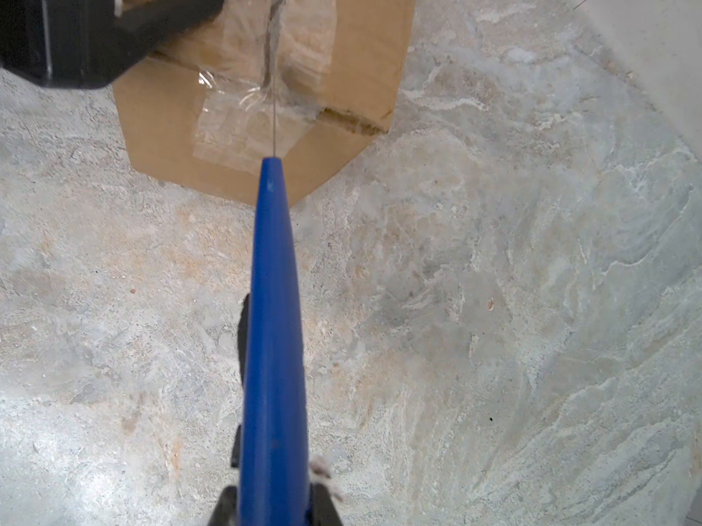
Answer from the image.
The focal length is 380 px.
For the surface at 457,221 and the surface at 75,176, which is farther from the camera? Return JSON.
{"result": "surface at 457,221"}
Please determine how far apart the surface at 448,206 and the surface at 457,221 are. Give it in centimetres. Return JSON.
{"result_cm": 1.6}
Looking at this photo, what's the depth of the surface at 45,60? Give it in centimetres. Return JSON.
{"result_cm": 8.6}
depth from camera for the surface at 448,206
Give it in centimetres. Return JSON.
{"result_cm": 39.6}
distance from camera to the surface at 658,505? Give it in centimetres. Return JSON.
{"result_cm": 48.7}
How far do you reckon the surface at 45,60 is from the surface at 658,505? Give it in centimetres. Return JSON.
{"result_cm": 64.0}
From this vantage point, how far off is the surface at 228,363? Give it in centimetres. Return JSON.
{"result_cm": 29.0}
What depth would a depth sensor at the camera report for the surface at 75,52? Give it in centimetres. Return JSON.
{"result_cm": 9.0}
